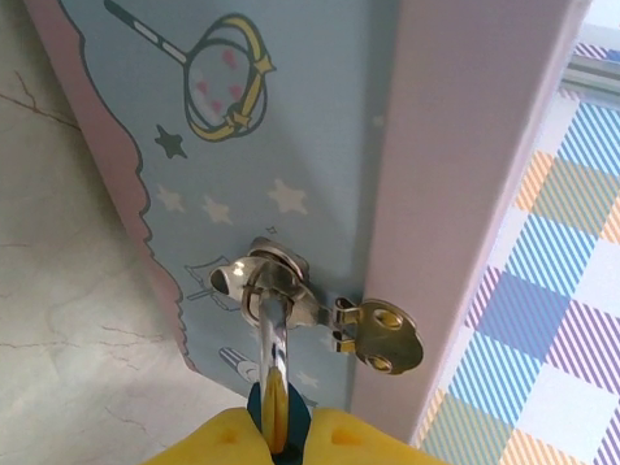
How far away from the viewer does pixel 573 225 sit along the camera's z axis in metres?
0.686

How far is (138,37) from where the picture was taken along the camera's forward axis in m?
0.067

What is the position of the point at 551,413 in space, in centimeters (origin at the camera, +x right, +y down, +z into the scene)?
(29.3, 22.0, 62.1)

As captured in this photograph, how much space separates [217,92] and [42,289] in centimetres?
7.2

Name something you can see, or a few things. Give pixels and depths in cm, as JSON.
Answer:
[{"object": "light-blue cartoon tin", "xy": [306, 94], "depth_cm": 6.1}]

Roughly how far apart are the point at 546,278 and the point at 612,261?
8.1 cm

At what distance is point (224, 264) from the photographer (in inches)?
3.94

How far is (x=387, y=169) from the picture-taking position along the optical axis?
6.3cm

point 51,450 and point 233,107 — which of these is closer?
point 233,107

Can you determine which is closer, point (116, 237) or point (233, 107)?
point (233, 107)

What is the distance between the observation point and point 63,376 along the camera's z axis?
12.8 centimetres

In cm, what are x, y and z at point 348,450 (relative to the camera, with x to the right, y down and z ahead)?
(0.6, 3.2, 7.5)

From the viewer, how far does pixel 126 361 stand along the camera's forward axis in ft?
0.495

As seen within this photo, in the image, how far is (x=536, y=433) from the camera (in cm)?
61.9

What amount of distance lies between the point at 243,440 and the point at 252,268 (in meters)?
0.029

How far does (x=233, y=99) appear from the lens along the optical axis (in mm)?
67

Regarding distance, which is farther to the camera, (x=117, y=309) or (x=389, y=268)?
(x=117, y=309)

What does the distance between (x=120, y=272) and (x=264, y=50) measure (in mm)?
92
